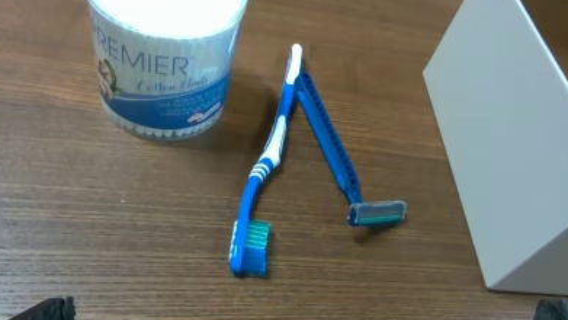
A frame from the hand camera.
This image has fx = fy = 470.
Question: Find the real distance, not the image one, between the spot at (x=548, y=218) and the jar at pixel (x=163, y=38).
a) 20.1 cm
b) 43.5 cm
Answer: a) 20.1 cm

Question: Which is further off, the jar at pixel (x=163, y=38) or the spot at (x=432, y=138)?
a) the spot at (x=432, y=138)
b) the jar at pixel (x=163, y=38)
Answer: a) the spot at (x=432, y=138)

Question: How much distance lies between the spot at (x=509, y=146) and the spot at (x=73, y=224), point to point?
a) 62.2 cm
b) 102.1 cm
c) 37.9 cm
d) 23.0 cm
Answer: d) 23.0 cm

